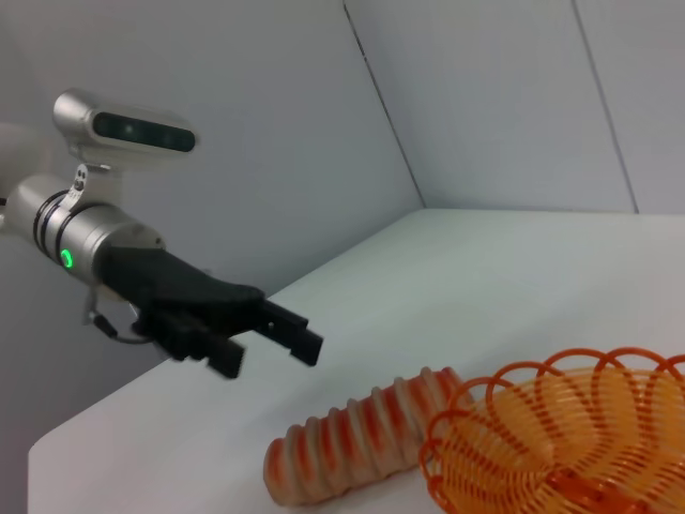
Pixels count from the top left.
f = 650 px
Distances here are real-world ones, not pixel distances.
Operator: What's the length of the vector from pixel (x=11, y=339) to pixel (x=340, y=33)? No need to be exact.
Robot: 64 centimetres
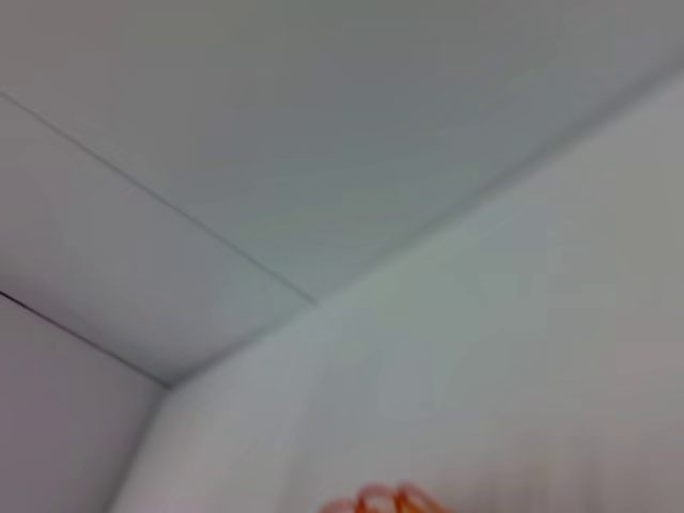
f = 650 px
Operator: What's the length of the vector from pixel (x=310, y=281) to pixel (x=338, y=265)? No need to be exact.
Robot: 5 centimetres
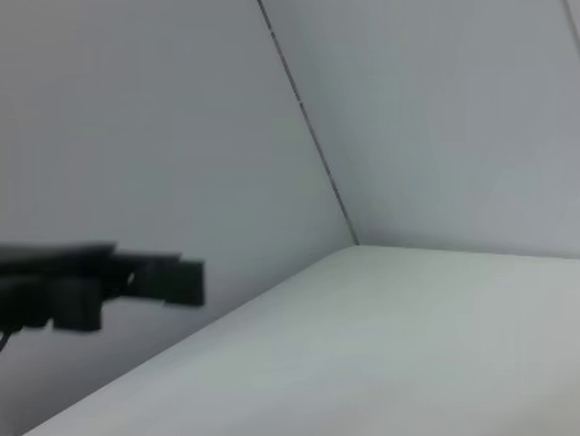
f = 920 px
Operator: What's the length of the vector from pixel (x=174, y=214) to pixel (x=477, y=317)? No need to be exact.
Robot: 40 centimetres
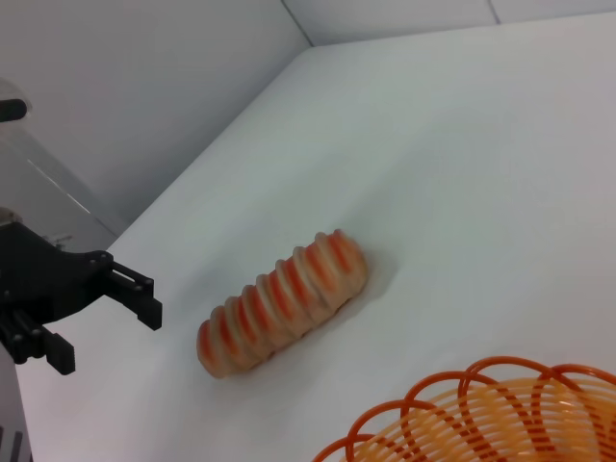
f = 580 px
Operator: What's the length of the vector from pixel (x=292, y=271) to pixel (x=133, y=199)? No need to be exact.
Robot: 57 centimetres
